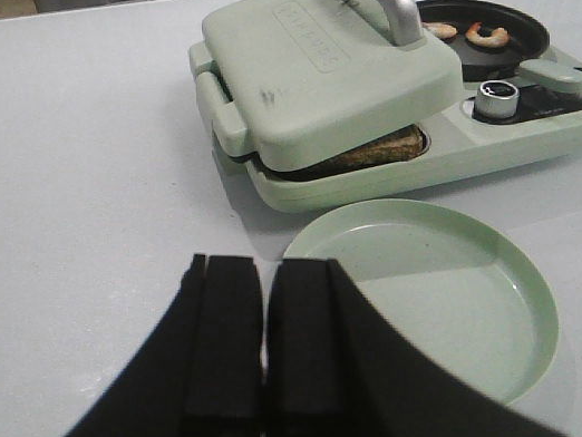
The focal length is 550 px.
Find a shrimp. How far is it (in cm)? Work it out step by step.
Pixel: (498, 37)
Endpoints: (466, 31), (507, 40)
Size in pixels = sqrt((507 - 466)^2 + (40 - 31)^2) = 42 px
True size: about 4.4 cm
Distance from the camera = focal length * true size / size in pixels = 550 * 4.4 / 42 = 57.6 cm
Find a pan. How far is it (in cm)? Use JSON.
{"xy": [484, 62], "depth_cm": 55.3}
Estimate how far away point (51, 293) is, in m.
0.408
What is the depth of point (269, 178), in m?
0.415
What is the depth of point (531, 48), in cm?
56.1
